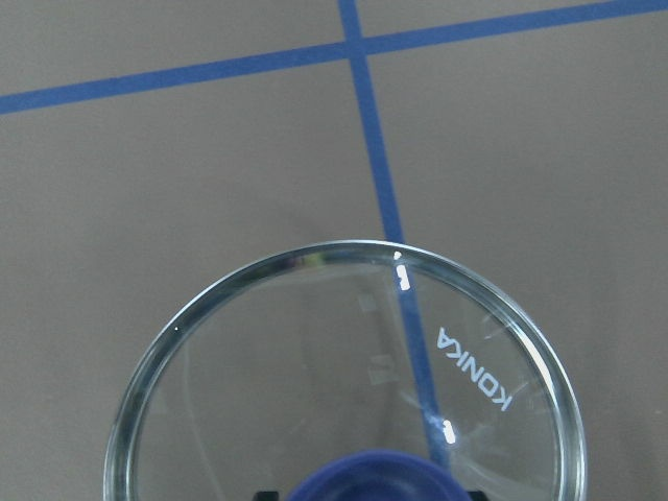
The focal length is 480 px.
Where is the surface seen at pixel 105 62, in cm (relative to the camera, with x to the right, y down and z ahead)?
(-12.6, -10.5, 26.7)

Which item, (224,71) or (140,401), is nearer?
(140,401)

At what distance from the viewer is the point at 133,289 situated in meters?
0.262

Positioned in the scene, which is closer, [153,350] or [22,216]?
[153,350]

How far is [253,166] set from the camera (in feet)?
0.878

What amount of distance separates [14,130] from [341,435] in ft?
0.787

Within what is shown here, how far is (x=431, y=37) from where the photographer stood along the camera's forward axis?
276 millimetres

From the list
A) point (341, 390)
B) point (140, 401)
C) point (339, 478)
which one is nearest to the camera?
point (339, 478)

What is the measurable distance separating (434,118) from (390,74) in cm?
3.5

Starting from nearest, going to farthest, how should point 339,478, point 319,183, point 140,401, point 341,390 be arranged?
point 339,478
point 140,401
point 341,390
point 319,183

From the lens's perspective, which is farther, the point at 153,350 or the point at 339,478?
the point at 153,350

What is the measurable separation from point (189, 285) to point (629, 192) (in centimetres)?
25.4

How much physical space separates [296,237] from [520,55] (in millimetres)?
166

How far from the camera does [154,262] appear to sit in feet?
0.862

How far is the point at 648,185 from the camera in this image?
278 mm

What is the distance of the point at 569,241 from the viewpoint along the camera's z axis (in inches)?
10.81

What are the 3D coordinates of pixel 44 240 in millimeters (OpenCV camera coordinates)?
(-156, -6, 261)

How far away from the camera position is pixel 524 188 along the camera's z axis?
27.5cm

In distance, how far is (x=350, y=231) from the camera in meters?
0.268

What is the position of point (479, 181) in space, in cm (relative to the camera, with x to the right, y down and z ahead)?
(8.2, -4.0, 27.3)

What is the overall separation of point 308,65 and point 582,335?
0.710 feet

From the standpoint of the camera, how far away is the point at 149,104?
0.267 metres

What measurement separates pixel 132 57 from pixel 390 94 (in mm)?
145
